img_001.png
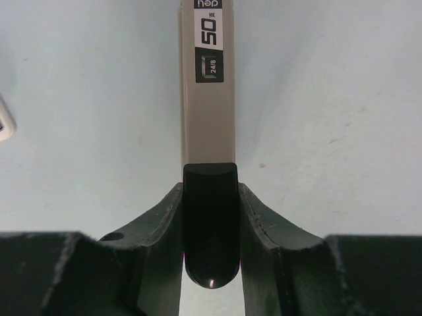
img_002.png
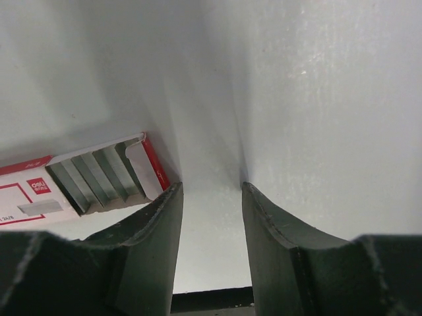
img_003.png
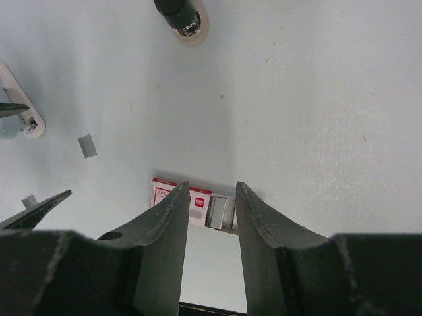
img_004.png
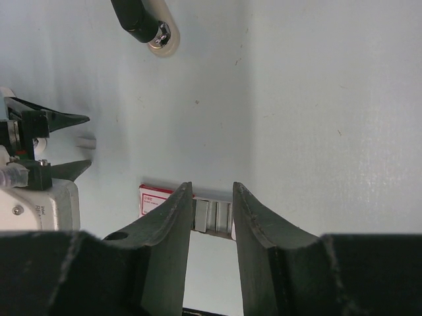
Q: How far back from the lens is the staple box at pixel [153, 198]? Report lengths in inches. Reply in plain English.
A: The distance from the camera to the staple box at pixel [153, 198] is 11.7 inches.
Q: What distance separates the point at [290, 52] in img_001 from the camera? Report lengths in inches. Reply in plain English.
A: The depth of the point at [290, 52] in img_001 is 7.4 inches.
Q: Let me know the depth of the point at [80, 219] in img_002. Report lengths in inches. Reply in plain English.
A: The distance from the camera to the point at [80, 219] in img_002 is 6.9 inches.
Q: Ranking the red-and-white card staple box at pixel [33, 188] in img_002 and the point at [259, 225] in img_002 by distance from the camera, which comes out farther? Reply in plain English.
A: Between the red-and-white card staple box at pixel [33, 188] in img_002 and the point at [259, 225] in img_002, the object deeper in the scene is the red-and-white card staple box at pixel [33, 188] in img_002.
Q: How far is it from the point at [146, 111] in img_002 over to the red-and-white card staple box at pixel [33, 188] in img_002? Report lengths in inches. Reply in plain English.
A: The distance separating the point at [146, 111] in img_002 and the red-and-white card staple box at pixel [33, 188] in img_002 is roughly 3.3 inches.
